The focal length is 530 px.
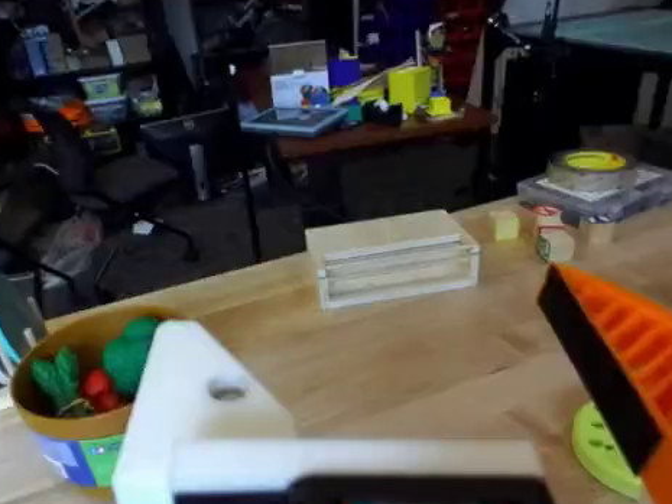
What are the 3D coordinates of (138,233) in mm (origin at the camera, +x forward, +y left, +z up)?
(3012, 1161, 110)

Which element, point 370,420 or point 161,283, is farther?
point 161,283

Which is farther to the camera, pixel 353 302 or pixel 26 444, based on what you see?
pixel 353 302

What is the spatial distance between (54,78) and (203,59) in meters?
1.01

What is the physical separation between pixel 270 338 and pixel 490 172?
2667mm

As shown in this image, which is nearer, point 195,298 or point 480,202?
point 195,298

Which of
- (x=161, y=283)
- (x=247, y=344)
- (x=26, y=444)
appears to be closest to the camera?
(x=26, y=444)

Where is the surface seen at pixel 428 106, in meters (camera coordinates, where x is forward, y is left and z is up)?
(1.713, -0.293, 0.466)

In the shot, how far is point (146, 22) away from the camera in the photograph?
11.001 ft

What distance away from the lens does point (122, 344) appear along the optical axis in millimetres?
411

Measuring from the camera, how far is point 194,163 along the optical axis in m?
3.23

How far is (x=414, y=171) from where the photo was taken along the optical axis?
139.46 inches

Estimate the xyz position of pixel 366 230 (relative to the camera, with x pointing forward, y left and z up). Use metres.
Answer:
(0.655, -0.037, 0.027)

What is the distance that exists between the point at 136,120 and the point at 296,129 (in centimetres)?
222.2

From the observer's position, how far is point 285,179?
10.308 feet

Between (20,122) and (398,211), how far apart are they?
8.278ft

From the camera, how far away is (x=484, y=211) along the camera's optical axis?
2.616ft

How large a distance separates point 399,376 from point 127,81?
3.63m

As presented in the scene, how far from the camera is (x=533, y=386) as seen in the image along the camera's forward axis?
1.557 feet

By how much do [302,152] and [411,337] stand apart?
1074 millimetres

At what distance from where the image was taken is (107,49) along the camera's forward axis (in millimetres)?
3375

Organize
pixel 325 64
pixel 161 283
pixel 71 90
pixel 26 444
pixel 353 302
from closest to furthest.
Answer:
pixel 26 444 < pixel 353 302 < pixel 325 64 < pixel 161 283 < pixel 71 90

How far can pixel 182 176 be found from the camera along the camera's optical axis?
326.6 cm
